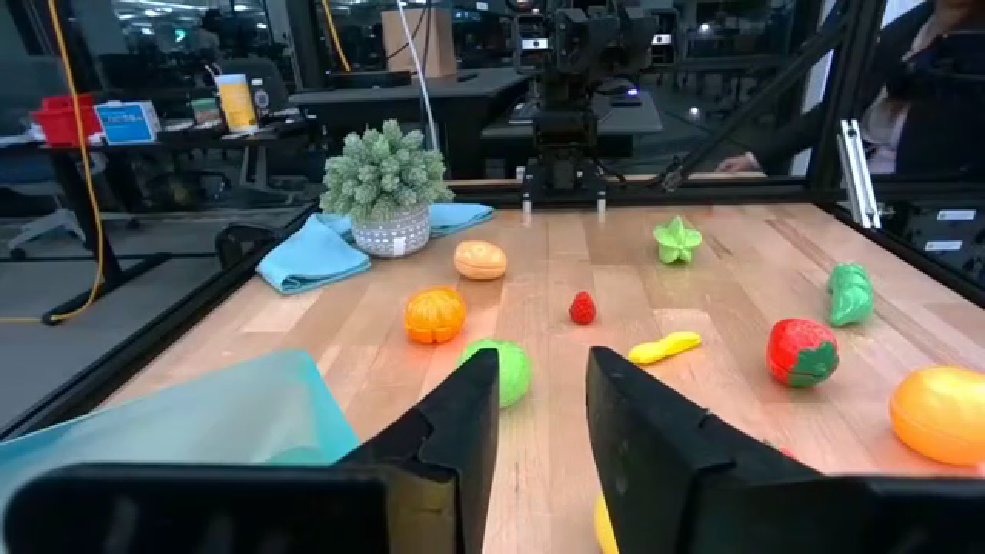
The approach depth from the fingertips to the green ball seen at (514, 360) is about 19.5 centimeters.
The green veggie seen at (850, 285) sits 41.8 centimeters from the gripper's fingertips.
